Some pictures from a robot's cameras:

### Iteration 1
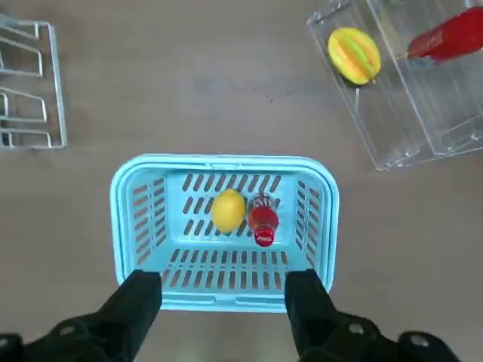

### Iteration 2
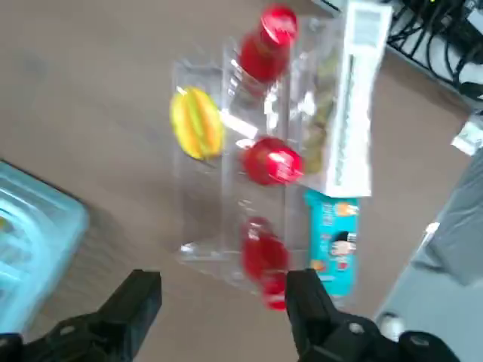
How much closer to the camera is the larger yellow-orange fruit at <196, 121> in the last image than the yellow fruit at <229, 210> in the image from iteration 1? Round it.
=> 14 centimetres.
